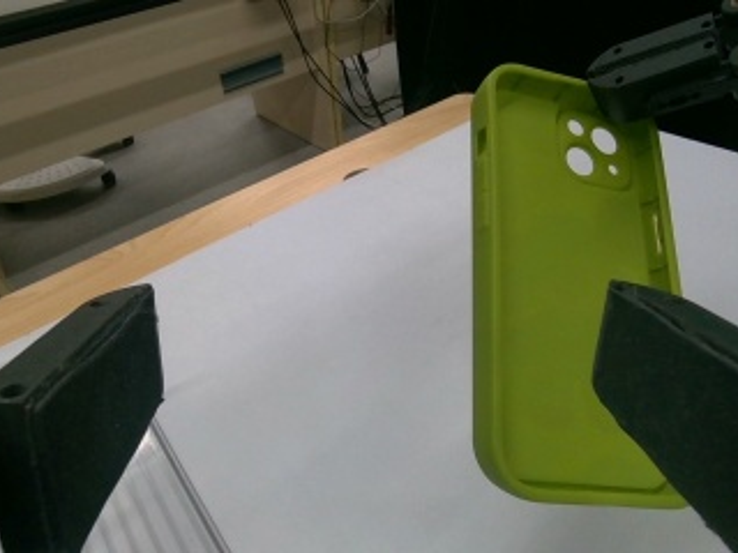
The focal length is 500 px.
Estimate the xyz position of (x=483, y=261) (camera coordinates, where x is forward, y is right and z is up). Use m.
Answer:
(0.169, 0.037, 0.005)

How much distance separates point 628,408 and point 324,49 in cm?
168.8

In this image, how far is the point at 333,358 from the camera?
0.333 metres

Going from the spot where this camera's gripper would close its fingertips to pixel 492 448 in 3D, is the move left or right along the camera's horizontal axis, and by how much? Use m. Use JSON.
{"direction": "right", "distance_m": 0.036}

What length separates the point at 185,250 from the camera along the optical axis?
468 mm

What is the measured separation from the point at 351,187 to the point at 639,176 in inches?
12.28

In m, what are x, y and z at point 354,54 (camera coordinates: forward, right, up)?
(1.672, -0.054, 0.745)

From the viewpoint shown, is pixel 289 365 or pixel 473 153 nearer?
pixel 473 153

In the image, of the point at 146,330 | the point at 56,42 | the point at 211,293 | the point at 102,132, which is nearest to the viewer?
the point at 146,330

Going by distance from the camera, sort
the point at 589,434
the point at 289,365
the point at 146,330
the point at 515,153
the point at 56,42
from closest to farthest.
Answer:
the point at 146,330
the point at 589,434
the point at 515,153
the point at 289,365
the point at 56,42

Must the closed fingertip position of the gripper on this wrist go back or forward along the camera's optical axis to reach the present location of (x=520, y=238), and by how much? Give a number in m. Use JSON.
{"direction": "forward", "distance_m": 0.066}

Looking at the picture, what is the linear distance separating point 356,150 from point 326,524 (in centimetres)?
43.4

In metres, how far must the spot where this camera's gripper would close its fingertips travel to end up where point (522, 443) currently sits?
0.078

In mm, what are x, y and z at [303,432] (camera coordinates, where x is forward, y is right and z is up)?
(293, -39, -92)

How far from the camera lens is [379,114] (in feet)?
6.134

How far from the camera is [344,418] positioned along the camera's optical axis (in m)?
0.299

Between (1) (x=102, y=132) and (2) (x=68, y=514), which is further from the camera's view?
(1) (x=102, y=132)

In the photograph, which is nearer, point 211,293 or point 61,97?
point 211,293

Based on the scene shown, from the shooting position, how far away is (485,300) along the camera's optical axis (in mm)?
164

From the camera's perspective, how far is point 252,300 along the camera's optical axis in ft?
1.241

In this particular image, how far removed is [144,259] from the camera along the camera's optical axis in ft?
1.503

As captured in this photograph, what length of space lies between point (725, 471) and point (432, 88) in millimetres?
1571

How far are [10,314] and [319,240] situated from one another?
10.96 inches

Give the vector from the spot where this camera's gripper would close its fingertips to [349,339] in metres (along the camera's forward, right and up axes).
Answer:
(0.230, -0.014, -0.036)

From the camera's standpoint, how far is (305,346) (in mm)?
341

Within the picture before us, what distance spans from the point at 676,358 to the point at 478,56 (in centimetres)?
157.5

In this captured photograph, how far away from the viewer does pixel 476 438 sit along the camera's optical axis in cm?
15.7
